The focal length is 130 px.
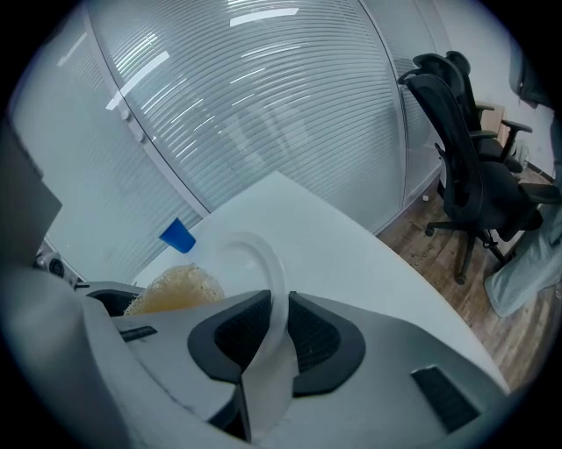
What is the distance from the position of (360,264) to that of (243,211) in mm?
235

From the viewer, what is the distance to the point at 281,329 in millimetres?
96

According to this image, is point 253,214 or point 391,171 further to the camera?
point 391,171

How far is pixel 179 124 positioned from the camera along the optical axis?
0.921 ft

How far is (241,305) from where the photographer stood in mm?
77

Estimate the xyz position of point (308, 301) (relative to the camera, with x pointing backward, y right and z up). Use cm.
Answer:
(-8.7, 2.0, -5.6)

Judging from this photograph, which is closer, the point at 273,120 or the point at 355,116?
the point at 273,120

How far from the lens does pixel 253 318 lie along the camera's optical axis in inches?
3.10

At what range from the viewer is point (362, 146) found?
19.67 inches

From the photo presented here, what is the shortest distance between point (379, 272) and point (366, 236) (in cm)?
3.7

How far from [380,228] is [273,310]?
107.9cm

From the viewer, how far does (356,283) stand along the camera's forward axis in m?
0.090

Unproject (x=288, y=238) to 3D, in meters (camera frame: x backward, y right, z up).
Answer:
(-0.158, 0.008, -0.018)

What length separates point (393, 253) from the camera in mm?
89

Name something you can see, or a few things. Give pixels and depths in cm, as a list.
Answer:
- scrubber (176, 288): 7.4 cm

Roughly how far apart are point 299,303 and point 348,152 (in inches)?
24.40

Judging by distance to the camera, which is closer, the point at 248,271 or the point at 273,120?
the point at 248,271

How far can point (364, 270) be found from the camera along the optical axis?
0.093 meters
